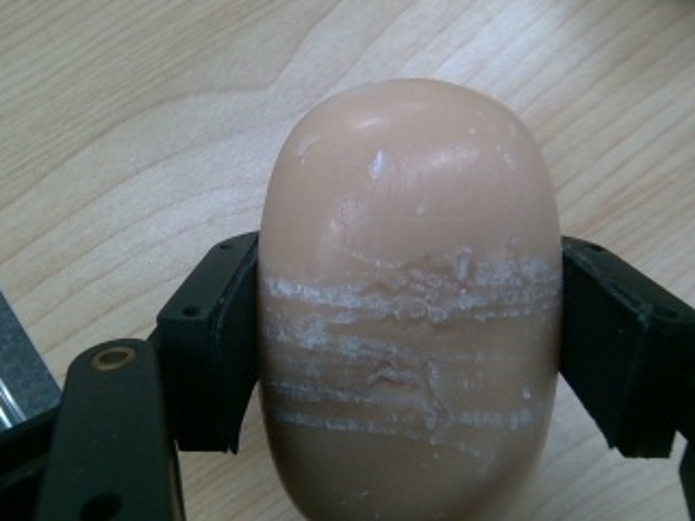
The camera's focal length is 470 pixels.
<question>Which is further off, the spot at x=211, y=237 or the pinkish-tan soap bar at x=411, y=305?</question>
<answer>spot at x=211, y=237</answer>
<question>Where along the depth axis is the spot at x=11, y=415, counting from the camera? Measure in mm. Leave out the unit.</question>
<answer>858</answer>
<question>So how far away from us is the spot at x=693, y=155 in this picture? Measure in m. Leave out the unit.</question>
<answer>0.118</answer>
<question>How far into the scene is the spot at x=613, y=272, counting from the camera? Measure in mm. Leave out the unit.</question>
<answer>76</answer>
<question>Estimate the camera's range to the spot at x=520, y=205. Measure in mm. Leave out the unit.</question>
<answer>71</answer>
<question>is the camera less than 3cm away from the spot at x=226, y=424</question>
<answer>No</answer>
